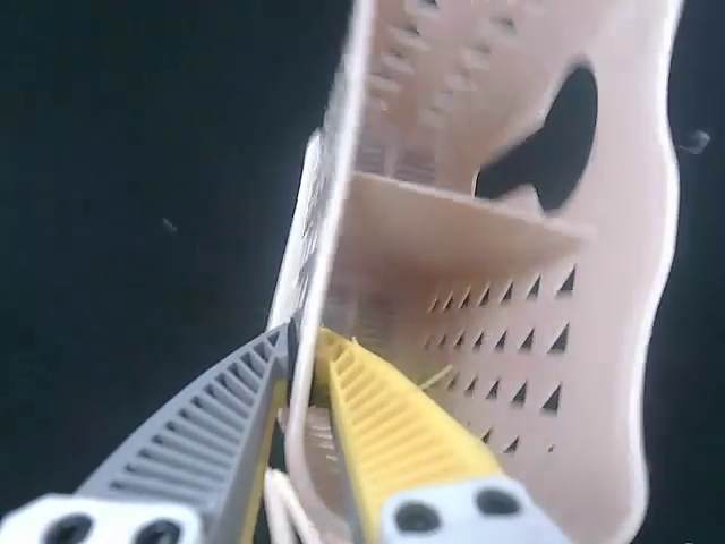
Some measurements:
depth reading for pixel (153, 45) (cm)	30.0
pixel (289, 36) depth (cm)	31.5
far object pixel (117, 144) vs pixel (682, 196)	pixel (682, 196)
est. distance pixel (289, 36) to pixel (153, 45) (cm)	7.9
